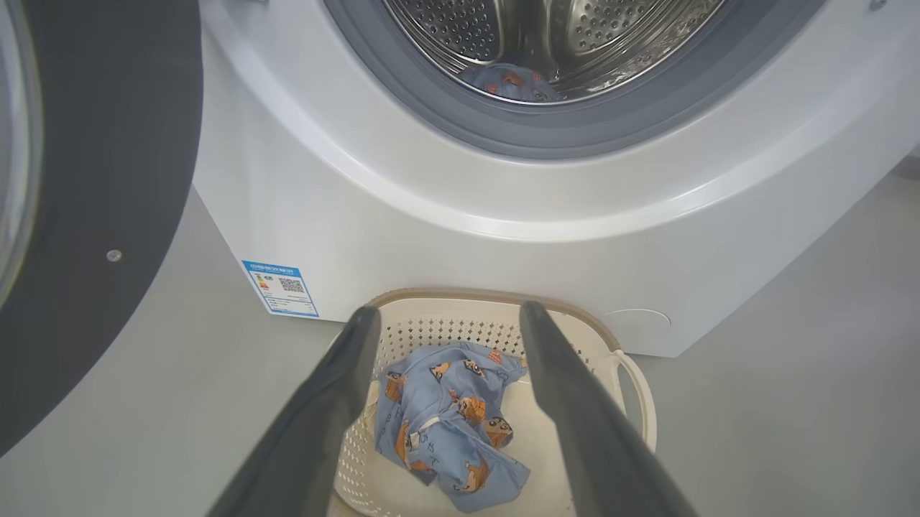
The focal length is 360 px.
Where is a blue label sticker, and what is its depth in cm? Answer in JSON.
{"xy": [279, 284], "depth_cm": 41.3}
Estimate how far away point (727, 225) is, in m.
0.296
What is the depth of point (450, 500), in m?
0.339
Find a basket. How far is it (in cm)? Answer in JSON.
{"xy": [429, 317], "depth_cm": 40.6}
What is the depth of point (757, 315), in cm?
55.4
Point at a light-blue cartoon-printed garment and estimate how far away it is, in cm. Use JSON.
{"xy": [442, 429], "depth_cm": 33.8}
